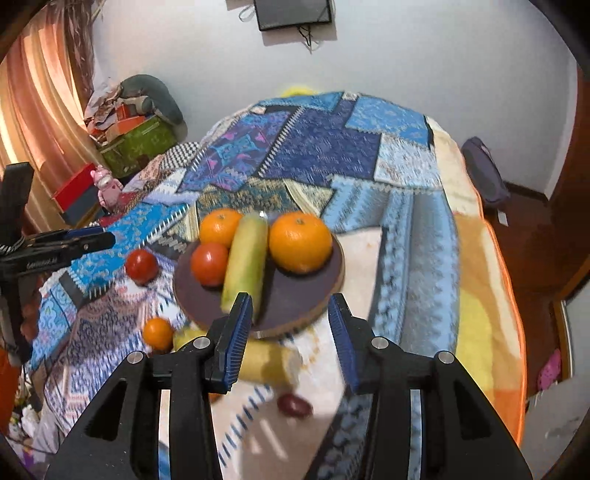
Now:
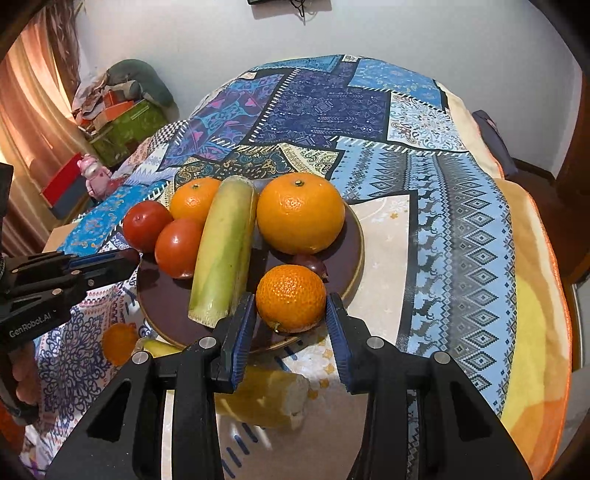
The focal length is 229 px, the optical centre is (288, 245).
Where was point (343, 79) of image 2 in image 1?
[342, 119]
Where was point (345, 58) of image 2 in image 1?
[345, 95]
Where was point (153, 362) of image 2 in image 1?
on the gripper
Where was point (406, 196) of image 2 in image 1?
[379, 231]
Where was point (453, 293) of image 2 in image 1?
[407, 302]
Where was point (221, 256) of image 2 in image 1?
[246, 271]
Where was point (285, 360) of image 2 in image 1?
[285, 341]
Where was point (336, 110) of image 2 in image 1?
[334, 150]
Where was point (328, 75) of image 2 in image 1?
[329, 115]
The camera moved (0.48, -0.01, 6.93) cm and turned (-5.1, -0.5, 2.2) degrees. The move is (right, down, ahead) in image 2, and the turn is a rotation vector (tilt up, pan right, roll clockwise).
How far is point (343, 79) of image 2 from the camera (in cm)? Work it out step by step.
Match in image 1: (342, 119)
Lens distortion: too large to triangulate
Estimated depth ≈ 36.2 cm
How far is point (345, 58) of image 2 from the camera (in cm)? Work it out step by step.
Match in image 1: (345, 95)
Lens distortion: too large to triangulate
Estimated depth ≈ 42.2 cm
